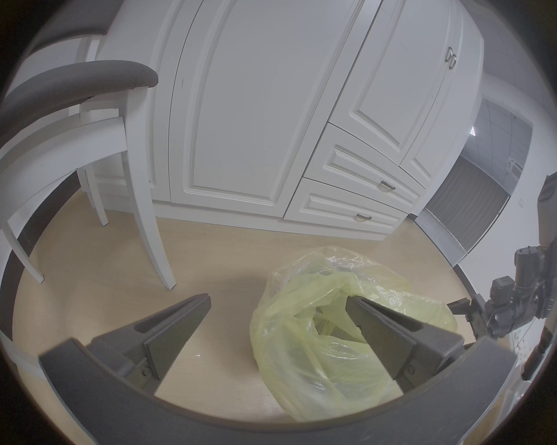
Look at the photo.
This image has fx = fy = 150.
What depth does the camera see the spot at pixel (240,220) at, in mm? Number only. 556
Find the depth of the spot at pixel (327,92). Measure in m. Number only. 0.301
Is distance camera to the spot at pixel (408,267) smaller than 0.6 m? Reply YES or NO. NO
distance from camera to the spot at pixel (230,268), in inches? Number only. 17.2
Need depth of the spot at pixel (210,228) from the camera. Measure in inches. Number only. 20.8
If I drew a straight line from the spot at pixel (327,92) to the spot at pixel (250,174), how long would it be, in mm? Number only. 314
